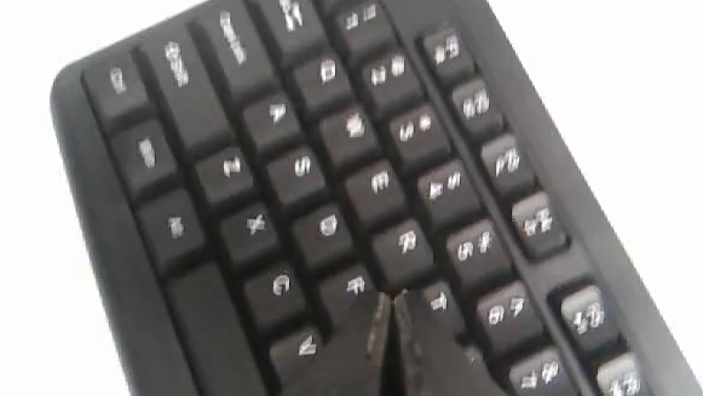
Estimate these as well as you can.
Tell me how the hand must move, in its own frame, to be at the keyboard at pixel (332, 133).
1.6 cm left / 3.0 cm up / 7.2 cm forward
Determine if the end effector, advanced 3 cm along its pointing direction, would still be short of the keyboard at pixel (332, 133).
yep
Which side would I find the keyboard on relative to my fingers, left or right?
left
